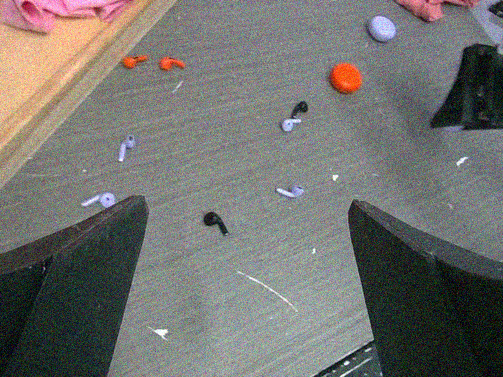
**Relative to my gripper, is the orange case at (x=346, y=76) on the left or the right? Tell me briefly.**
My answer: right.

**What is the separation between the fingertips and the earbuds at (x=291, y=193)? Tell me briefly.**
Around 287 mm, I'd say.

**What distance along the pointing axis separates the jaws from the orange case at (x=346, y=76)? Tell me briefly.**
The orange case at (x=346, y=76): 353 mm.

